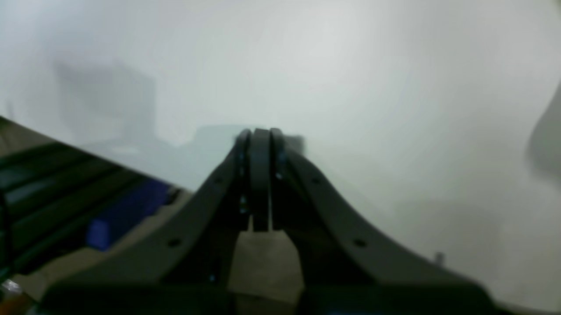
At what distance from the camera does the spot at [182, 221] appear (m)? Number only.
0.065
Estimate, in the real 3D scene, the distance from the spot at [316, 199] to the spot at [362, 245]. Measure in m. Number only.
0.020
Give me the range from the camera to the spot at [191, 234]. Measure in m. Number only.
0.060
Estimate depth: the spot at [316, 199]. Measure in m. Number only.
0.074
